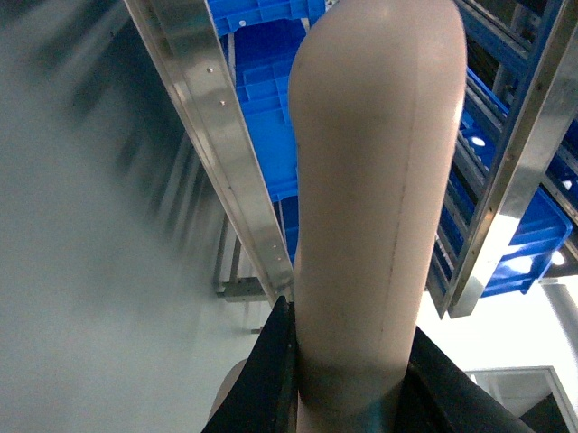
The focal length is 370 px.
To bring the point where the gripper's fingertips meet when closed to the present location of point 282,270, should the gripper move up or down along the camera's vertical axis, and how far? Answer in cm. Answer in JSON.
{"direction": "down", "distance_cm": 9.7}

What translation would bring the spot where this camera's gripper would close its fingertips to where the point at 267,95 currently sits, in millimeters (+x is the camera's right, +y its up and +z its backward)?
(-57, 253, -546)

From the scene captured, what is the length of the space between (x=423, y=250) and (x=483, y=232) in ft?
2.88

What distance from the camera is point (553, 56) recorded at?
502 millimetres

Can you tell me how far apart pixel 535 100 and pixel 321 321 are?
643 mm

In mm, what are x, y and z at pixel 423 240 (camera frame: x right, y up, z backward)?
(22, -3, -64)

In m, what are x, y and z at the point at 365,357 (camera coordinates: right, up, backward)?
(0.013, -0.025, -0.069)

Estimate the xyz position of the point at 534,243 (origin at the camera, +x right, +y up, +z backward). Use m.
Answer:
(0.608, -0.047, -0.921)

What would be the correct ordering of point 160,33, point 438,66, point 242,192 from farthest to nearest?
point 242,192 > point 160,33 > point 438,66

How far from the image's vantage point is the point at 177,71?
0.53 meters

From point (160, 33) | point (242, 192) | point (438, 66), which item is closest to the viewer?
point (438, 66)

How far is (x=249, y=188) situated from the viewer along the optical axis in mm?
715

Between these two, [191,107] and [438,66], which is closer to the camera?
[438,66]

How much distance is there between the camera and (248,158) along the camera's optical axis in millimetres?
661

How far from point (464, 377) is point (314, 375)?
28 mm

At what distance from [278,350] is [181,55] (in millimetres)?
540

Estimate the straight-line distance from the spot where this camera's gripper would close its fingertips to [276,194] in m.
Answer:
0.73

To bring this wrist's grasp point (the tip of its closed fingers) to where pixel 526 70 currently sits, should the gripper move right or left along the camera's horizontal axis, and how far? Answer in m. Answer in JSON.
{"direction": "right", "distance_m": 0.333}

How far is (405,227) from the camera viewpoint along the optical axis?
0.202 ft

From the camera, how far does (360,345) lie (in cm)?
6.8

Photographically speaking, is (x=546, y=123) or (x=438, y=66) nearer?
(x=438, y=66)

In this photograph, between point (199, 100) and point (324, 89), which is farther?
point (199, 100)

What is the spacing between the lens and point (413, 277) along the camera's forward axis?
0.214 feet

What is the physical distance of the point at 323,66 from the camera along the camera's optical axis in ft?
0.19

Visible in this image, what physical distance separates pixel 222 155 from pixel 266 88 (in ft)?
0.46

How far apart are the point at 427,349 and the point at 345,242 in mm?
28

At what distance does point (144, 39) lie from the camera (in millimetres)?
495
